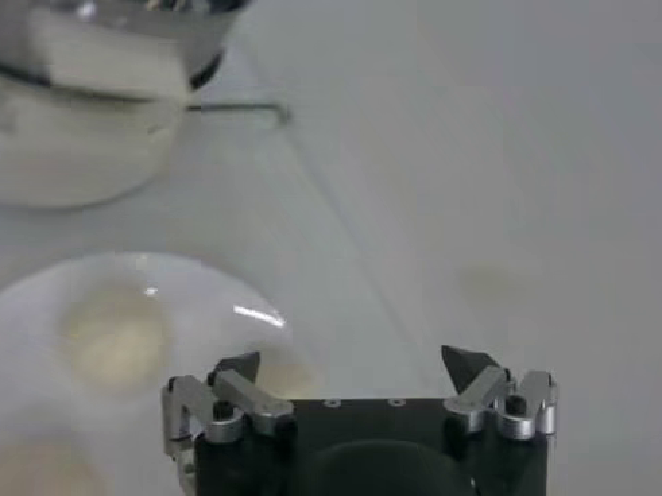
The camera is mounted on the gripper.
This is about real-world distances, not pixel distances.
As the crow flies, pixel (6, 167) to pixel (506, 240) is 0.46m.
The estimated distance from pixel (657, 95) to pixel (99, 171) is 0.47m.
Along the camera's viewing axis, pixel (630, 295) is 0.41m out.
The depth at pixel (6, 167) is 0.32m.
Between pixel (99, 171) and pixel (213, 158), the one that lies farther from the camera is pixel (213, 158).
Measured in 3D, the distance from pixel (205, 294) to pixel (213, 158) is 0.21m.
